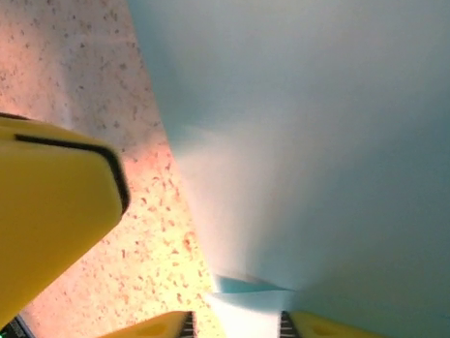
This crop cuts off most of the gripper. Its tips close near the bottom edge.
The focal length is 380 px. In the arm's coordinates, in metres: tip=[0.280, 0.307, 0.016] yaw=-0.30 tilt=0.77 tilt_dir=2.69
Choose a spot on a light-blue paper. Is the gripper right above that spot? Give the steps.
Light-blue paper: pixel (347, 95)
Spot straight below the gripper: (263, 310)
Error right in the picture ≈ 0.019 m
Error up in the picture ≈ 0.056 m
Picture right, in the arm's axes = (cos(yaw), sin(yaw)) = (cos(-0.30), sin(-0.30)) = (0.955, -0.296)
Picture up, in the arm's axes = (-sin(yaw), cos(yaw)) = (0.296, 0.955)
Move = error right * picture right + error up * picture up = 0.019 * (0.955, -0.296) + 0.056 * (0.296, 0.955) = (0.035, 0.048) m
New position = tip + move = (0.280, 0.307) + (0.035, 0.048) = (0.315, 0.355) m
Distance to move = sqrt(0.035^2 + 0.048^2) = 0.059 m
Lined up (within 0.02 m)? 0.059 >= 0.02, so no
